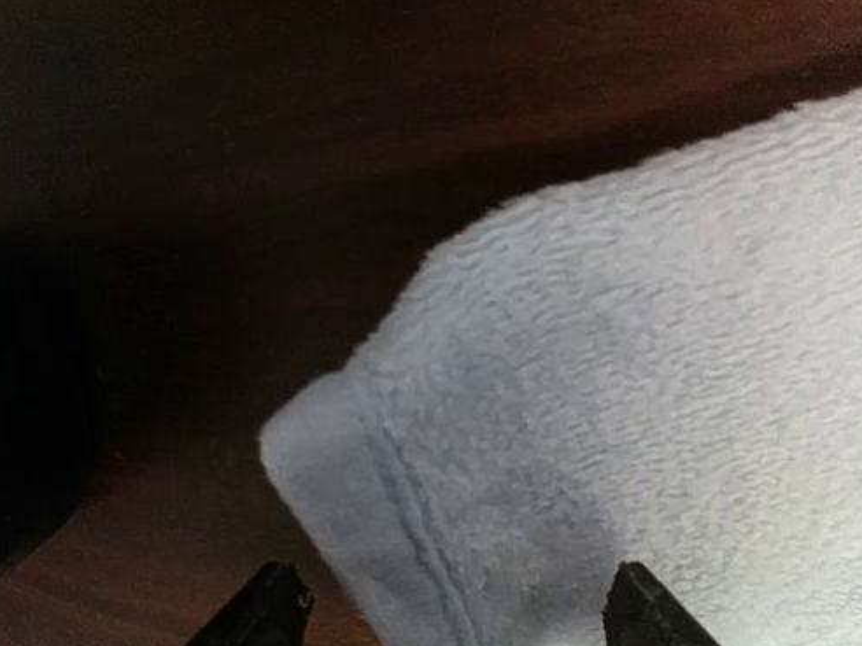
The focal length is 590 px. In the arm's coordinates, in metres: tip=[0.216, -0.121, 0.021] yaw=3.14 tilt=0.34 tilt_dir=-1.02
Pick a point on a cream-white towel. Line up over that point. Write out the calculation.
Cream-white towel: at (701, 363)
Where the gripper would land: (464, 557)
Error right in the image ≈ 0.040 m
Error up in the image ≈ 0.041 m
Image right, in the arm's axes = (cos(yaw), sin(yaw)) = (cos(3.14), sin(3.14)) = (-1.000, 0.002)
Image up, in the arm's axes = (-sin(yaw), cos(yaw)) = (-0.002, -1.000)
Move = error right * image right + error up * image up = 0.040 * (-1.000, 0.002) + 0.041 * (-0.002, -1.000) = (-0.040, -0.041) m
New position = tip + move = (0.216, -0.121) + (-0.040, -0.041) = (0.176, -0.162) m
Length of the move = sqrt((-0.040)^2 + (-0.041)^2) = 0.057 m
Already lined up (within 0.02 m)? 0.057 >= 0.02, so no
